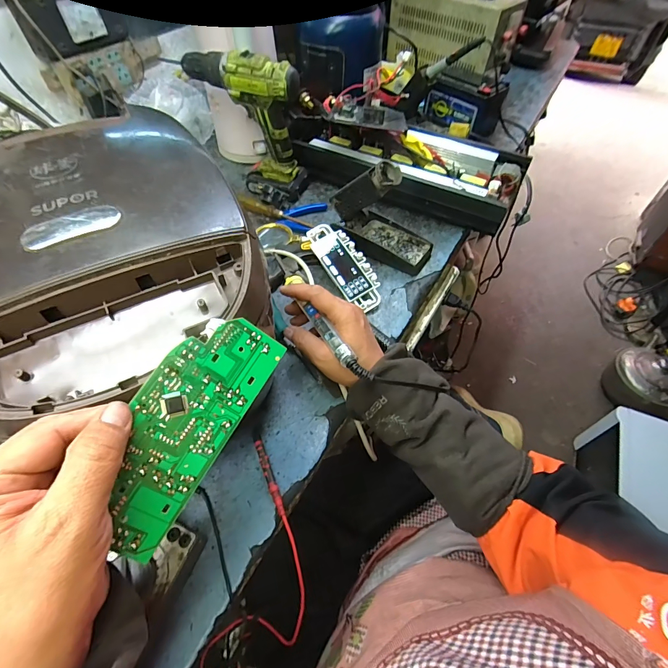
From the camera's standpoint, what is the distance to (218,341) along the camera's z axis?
0.240m

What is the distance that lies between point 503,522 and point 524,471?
5.6 centimetres

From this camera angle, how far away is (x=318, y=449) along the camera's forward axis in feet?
1.372

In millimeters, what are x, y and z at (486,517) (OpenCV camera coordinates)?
(158, 191, 378)

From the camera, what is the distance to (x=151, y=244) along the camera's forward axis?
0.859 ft

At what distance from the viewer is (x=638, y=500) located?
93.2cm

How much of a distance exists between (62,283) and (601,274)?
6.995 feet

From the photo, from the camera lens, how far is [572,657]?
0.203 m

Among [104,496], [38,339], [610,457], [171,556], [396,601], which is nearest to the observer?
[104,496]

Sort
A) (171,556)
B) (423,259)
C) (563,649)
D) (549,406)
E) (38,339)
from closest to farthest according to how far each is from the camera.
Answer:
(563,649) → (38,339) → (171,556) → (423,259) → (549,406)

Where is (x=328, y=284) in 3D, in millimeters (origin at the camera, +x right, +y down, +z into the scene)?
(-8, -79, 576)

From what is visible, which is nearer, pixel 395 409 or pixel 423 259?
pixel 395 409

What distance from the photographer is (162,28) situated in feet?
2.861

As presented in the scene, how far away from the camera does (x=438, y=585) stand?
0.369 metres

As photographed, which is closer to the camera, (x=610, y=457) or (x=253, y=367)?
(x=253, y=367)

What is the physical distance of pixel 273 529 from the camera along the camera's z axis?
37.3 centimetres

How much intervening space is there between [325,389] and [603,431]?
104.6 cm

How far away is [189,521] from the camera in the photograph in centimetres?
37.8

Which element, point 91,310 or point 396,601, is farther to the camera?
point 396,601

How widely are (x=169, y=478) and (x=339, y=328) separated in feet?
0.775

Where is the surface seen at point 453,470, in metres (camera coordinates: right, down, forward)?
(0.125, 0.143, 0.381)

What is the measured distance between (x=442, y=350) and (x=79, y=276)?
138.3cm

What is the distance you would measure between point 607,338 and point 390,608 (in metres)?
1.658
